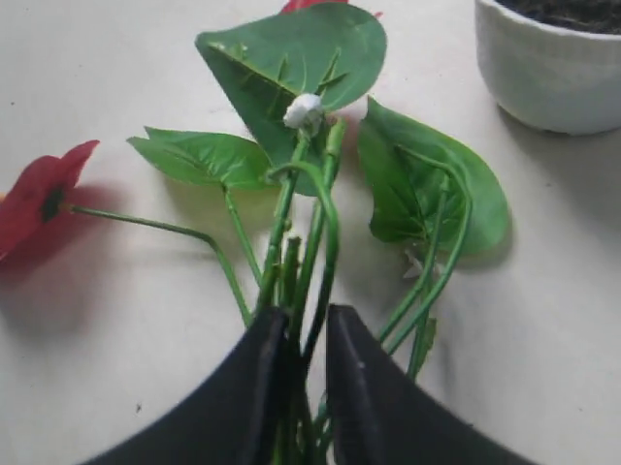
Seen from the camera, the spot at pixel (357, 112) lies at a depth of 0.275 m.
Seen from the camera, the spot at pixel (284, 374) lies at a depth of 0.111 m.
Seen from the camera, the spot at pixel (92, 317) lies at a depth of 0.249 m.
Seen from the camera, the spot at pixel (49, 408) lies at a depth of 0.229 m.
